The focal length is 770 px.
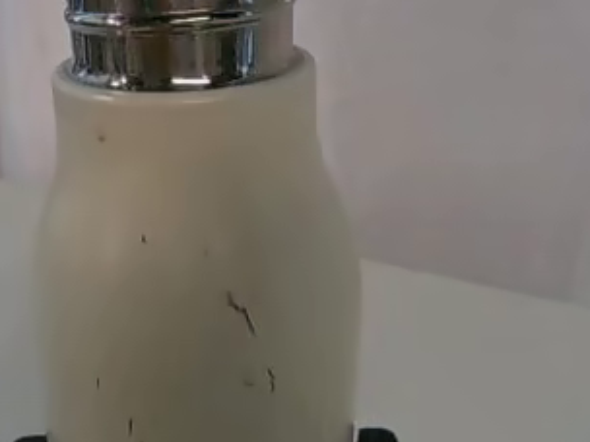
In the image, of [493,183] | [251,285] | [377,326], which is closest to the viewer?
[251,285]

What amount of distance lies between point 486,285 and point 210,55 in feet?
1.463

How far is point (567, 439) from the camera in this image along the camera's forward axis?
1.170 feet

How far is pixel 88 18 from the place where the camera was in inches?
4.43

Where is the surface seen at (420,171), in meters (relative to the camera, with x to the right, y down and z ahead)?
(0.080, -0.033, 0.522)

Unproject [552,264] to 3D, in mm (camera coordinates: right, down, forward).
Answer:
(158, 27, 507)

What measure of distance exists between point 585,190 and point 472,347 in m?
0.131

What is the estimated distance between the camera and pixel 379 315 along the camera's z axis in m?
0.447

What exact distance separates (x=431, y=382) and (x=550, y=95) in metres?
0.191

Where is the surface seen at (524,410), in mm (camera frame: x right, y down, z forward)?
(104, 87, 373)

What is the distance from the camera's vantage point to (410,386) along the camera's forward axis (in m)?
0.387

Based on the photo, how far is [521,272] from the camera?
1.696 feet

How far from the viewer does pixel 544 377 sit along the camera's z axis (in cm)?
39.8

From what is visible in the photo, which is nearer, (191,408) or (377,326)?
(191,408)

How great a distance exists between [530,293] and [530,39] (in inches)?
6.38

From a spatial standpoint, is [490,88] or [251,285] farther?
[490,88]

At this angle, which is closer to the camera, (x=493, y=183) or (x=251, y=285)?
(x=251, y=285)

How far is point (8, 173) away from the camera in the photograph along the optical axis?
2.293 ft

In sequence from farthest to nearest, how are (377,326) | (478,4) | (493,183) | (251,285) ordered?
(493,183), (478,4), (377,326), (251,285)

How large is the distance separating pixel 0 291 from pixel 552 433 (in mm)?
313

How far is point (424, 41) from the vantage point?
0.490 m

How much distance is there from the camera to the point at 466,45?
18.88 inches

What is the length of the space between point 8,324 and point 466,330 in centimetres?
25.6
